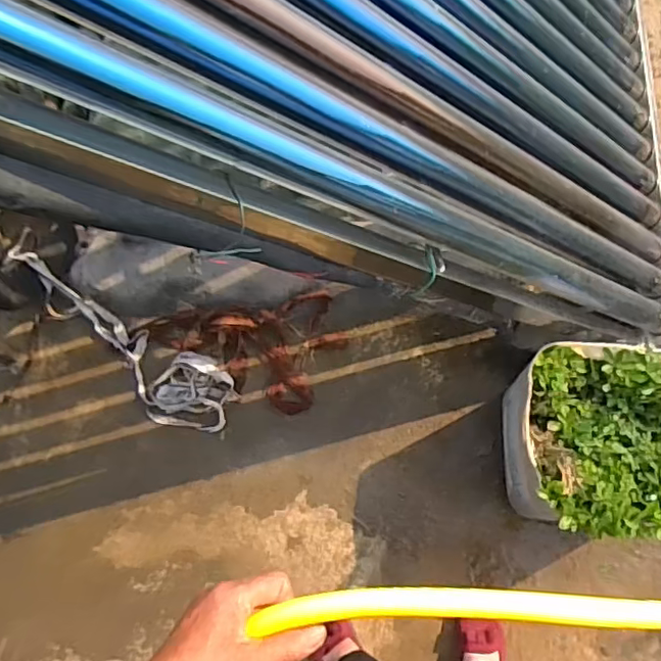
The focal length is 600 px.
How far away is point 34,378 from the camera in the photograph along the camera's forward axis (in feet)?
4.52

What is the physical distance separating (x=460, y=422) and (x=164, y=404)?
62.9 centimetres

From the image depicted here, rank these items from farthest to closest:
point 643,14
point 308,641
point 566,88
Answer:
point 643,14
point 566,88
point 308,641

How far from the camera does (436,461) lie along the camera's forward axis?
1.23 meters

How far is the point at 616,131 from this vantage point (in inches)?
46.84

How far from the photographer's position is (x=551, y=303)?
99.2 cm

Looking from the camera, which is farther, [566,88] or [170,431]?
[170,431]

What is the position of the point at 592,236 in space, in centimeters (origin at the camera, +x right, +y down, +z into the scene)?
(45.0, -16.1, 100.4)

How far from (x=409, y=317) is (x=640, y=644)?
0.77 meters

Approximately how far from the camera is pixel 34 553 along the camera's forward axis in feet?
4.08

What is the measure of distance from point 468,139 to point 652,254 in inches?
21.13

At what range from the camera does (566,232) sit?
37.92 inches

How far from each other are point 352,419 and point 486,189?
580mm

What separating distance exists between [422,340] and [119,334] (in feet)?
2.21

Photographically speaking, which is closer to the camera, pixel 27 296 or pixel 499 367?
pixel 499 367

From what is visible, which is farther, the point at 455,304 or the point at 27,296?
the point at 27,296

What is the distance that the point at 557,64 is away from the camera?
1091mm

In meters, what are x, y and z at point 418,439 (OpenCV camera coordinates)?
(0.185, 0.230, 1.240)

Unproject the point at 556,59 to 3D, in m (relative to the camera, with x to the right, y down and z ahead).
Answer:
(0.419, -0.501, 1.094)

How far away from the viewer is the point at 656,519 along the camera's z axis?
0.85m

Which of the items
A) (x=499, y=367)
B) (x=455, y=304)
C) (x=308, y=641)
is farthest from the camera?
(x=499, y=367)

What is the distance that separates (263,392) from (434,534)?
463 millimetres

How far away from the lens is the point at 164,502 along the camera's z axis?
49.40 inches
